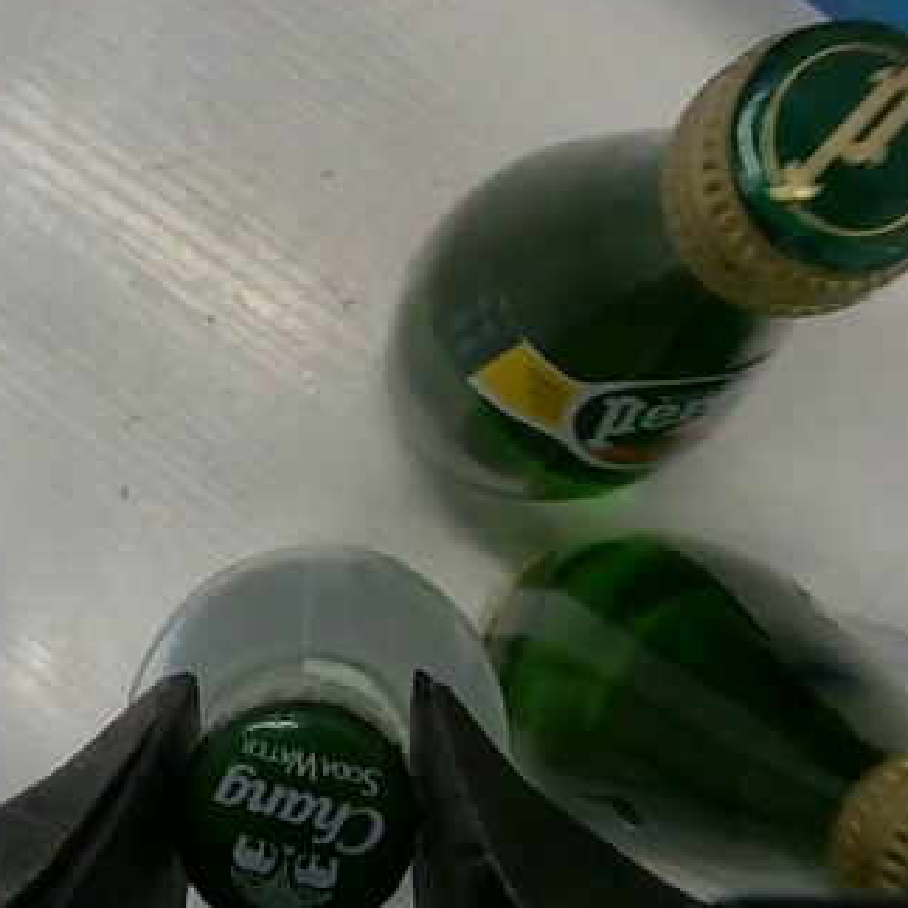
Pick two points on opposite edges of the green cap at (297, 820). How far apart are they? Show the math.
Real size ≈ 2.0 cm
Edge pixels: (178, 820), (417, 820)
Size in pixels = 417 - 178 = 239 px
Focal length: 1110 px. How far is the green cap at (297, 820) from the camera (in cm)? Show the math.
Depth = focal length · real size / size in pixels = 1110 · 2.0 / 239 = 9.3 cm
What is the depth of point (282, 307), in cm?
28.9
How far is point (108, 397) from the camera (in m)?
0.289
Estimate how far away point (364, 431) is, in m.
0.291
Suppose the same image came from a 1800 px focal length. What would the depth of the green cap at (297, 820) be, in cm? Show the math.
Depth = focal length · real size / size in pixels = 1800 · 2.0 / 239 = 15.1 cm
